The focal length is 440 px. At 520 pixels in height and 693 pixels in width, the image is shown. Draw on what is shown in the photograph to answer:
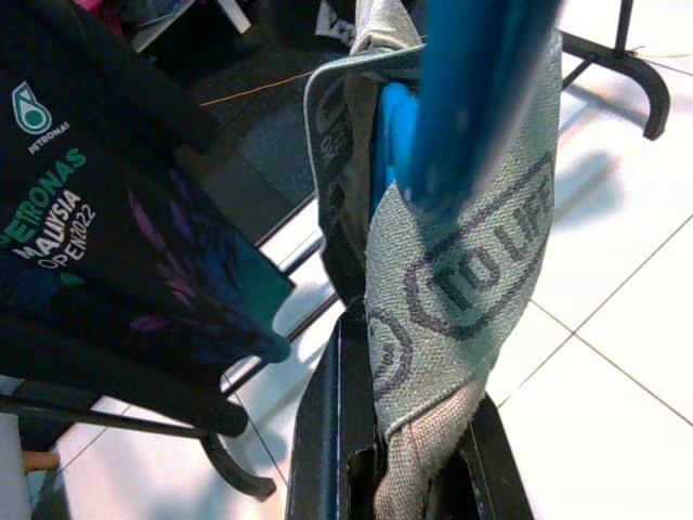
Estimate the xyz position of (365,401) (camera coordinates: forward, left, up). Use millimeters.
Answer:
(65, -3, -22)

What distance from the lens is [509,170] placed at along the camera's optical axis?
6.3cm

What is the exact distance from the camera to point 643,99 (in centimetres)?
89.5

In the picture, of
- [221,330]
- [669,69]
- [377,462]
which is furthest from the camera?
[669,69]

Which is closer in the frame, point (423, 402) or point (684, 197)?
point (423, 402)

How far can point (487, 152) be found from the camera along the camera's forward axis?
0.209ft

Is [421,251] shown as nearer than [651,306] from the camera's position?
Yes

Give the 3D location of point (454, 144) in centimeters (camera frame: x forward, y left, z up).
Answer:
(6.3, -1.6, 1.6)

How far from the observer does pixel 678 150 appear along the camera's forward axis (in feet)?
2.702

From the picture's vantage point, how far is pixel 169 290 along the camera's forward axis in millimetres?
579

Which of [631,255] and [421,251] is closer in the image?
[421,251]

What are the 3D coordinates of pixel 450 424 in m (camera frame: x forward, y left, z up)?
(0.063, -0.015, -0.024)

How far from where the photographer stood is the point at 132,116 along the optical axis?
20.69 inches

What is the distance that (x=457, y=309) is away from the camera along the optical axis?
6.4cm

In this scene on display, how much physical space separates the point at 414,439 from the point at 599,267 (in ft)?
2.771

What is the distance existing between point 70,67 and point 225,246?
0.308 metres

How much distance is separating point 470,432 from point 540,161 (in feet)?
0.138

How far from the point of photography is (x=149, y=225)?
56.7 cm

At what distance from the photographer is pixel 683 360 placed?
673mm

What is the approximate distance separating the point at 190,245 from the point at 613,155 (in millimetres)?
803

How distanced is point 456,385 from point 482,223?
0.077 feet

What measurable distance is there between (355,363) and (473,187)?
1.25 inches

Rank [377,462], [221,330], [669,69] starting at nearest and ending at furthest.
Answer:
[377,462]
[221,330]
[669,69]
